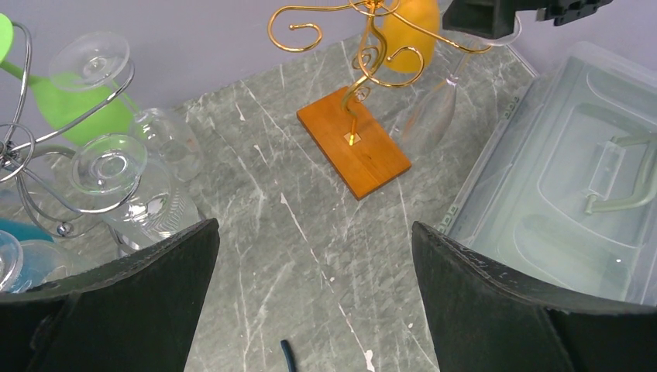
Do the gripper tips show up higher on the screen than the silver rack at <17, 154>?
no
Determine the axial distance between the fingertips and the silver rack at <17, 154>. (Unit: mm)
roughly 113 mm
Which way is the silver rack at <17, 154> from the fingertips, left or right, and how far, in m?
0.254 m left
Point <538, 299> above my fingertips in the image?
no
